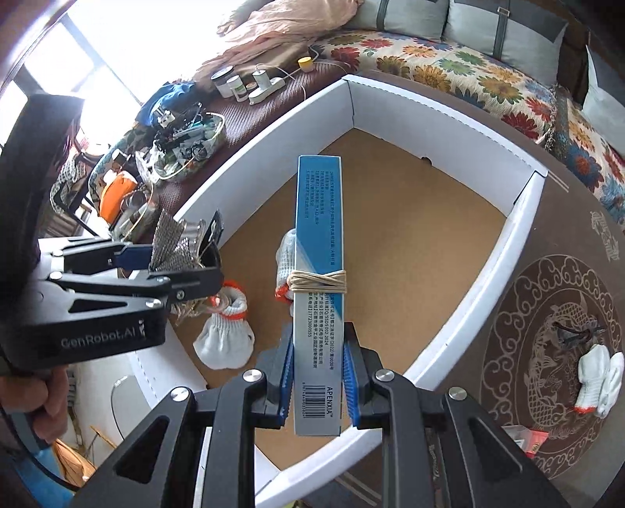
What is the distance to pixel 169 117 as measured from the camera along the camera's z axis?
21.13 inches

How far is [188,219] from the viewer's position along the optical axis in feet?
0.881

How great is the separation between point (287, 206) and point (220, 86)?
670 mm

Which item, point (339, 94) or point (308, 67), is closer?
point (339, 94)

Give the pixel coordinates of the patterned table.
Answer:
(547,312)

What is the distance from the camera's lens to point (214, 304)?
0.842 feet

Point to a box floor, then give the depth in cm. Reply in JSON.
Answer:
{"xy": [260, 374], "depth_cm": 7.8}

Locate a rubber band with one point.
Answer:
(317,281)

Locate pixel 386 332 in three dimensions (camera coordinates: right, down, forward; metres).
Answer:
(0.078, 0.072, 0.253)

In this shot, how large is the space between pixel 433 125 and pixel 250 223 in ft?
0.977

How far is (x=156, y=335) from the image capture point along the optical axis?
3.26 inches

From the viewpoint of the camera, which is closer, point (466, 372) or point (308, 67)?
point (466, 372)

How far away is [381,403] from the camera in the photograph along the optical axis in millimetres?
69

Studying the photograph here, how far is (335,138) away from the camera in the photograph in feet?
1.194

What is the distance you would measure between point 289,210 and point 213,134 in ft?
1.292

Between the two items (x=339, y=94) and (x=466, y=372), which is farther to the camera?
(x=339, y=94)

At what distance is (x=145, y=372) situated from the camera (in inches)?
7.83

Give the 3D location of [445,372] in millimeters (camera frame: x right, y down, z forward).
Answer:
(92, 74, 141)

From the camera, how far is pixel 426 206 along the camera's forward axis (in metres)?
0.290
